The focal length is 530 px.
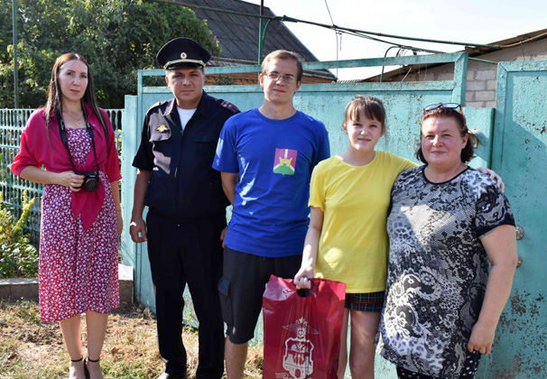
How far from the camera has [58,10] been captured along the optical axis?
1391cm

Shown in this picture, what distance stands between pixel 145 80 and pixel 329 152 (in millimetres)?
9735

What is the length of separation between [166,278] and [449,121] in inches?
83.1

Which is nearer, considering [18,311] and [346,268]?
[346,268]

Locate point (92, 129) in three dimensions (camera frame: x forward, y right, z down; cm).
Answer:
(333, -114, -38)

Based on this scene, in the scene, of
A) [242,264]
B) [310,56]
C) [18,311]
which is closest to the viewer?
[242,264]

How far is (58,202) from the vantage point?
10.7 ft

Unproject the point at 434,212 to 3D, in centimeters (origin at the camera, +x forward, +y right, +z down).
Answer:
(219, 67, 10)

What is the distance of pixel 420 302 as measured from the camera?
222 centimetres

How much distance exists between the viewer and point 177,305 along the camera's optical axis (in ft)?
11.8

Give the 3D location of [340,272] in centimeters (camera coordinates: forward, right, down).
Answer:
(247, 31, 38)

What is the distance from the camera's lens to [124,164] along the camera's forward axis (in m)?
5.20

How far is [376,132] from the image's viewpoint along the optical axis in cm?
249

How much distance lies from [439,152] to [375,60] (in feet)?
4.07

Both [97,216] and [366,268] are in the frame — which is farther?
[97,216]

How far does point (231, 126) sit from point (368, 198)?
3.01ft

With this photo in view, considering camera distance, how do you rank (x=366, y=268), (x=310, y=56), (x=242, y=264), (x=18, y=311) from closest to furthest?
1. (x=366, y=268)
2. (x=242, y=264)
3. (x=18, y=311)
4. (x=310, y=56)

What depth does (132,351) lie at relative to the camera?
13.5 ft

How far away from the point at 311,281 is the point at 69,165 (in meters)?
1.72

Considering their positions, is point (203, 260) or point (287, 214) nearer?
point (287, 214)

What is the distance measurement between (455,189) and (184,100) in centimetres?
186

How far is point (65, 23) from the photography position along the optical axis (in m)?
14.0

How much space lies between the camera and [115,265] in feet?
11.4
